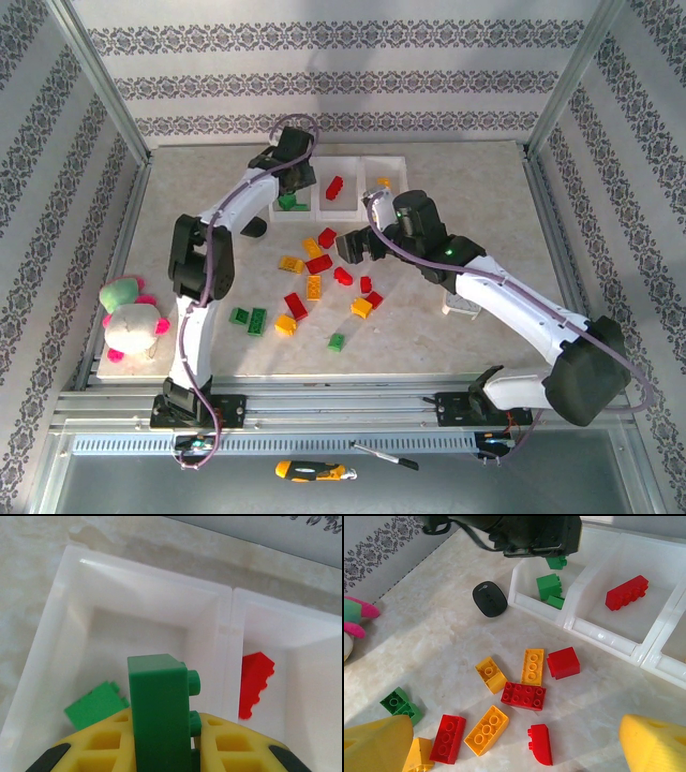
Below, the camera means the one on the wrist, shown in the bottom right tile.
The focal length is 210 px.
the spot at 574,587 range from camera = 0.310 m
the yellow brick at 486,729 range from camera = 0.300 m
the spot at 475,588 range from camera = 0.444 m
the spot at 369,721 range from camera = 0.376 m
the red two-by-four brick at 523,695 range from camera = 0.307 m
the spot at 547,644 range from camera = 0.363 m
